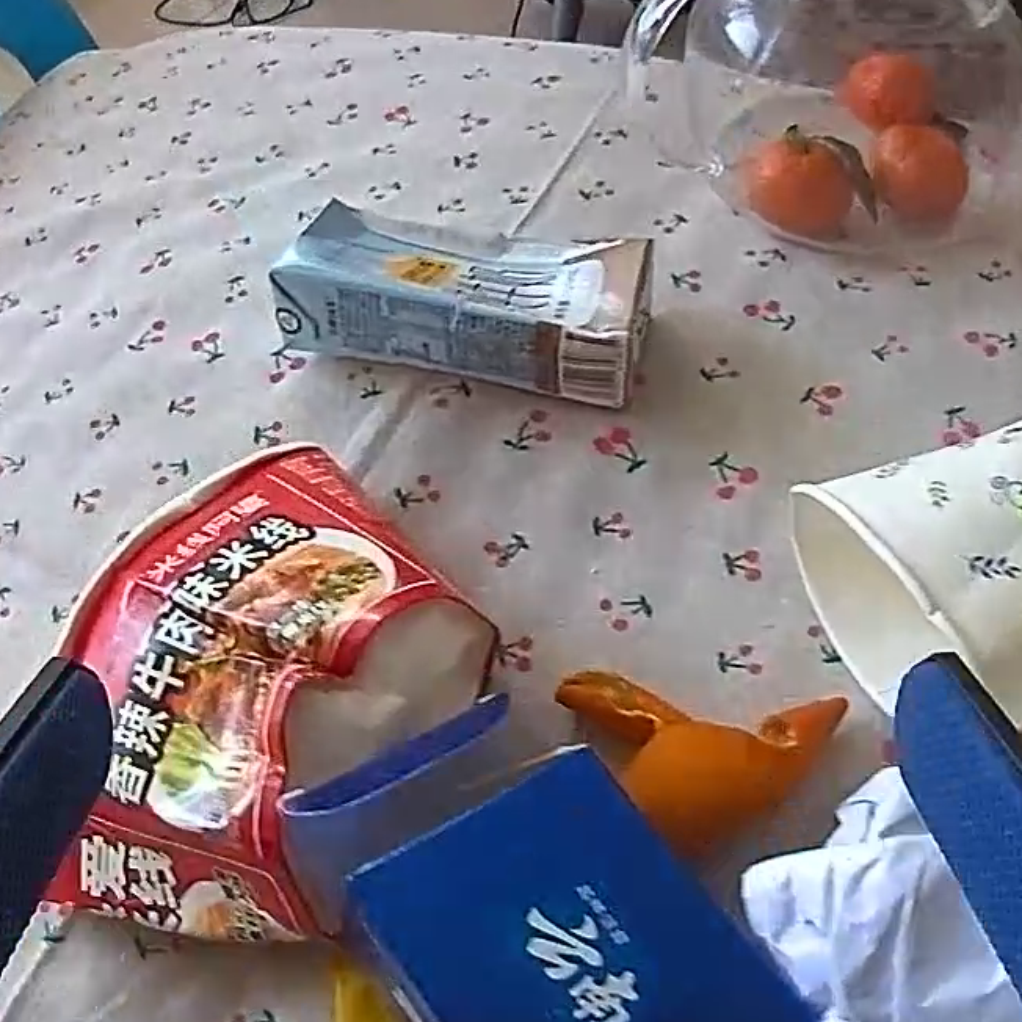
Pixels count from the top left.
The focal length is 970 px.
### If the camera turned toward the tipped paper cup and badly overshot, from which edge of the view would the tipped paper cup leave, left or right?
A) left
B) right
A)

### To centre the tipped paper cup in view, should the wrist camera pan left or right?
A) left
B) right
B)

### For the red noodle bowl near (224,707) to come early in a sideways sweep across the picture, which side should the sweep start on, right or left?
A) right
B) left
B)

